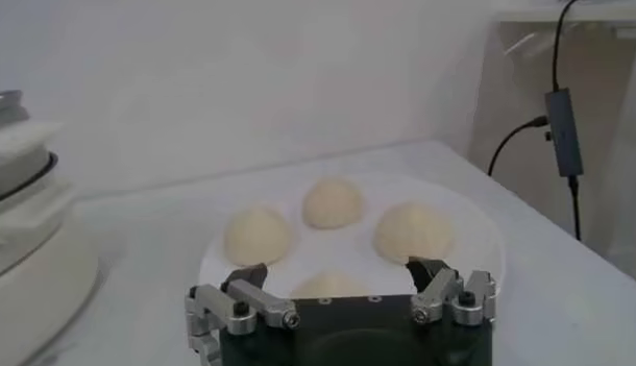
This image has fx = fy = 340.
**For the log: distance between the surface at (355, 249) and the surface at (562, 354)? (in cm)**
approximately 21.1 cm

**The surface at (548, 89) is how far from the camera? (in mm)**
approximately 667 mm

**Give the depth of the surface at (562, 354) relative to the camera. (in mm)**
approximately 263 mm

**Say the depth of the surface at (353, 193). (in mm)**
approximately 508 mm

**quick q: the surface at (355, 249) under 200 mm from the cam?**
nope

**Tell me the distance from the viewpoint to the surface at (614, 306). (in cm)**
approximately 29.8 cm

